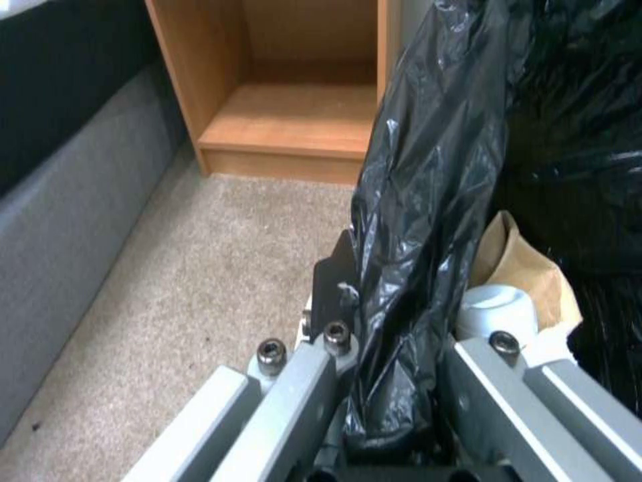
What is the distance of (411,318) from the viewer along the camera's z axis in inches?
3.95

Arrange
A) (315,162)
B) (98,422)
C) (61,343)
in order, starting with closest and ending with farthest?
(98,422) → (61,343) → (315,162)

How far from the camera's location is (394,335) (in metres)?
0.100

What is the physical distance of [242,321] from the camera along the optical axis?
0.494 metres

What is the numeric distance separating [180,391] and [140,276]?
0.702 ft

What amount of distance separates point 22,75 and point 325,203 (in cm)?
45.3

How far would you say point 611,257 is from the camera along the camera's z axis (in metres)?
0.238

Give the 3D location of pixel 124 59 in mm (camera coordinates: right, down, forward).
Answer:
(-339, -242, 559)

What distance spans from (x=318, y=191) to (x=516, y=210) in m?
0.423

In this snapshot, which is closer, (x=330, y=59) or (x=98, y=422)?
(x=98, y=422)

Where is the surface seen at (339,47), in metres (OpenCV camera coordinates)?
(0.049, -0.368, 0.803)

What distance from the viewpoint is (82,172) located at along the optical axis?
19.72 inches

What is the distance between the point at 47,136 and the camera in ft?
1.447

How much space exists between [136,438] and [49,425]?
0.431ft

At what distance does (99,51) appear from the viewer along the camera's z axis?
506mm

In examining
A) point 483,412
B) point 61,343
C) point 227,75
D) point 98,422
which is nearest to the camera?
point 483,412

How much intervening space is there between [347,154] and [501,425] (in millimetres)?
555

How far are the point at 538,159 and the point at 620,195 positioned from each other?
0.057 metres

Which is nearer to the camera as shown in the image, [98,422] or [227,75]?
[98,422]

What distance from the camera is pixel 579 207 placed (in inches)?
9.26

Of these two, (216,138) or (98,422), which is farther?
(216,138)

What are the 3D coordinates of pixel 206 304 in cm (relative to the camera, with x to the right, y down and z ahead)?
(-18.2, 7.1, 52.3)

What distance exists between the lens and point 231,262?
0.569 m
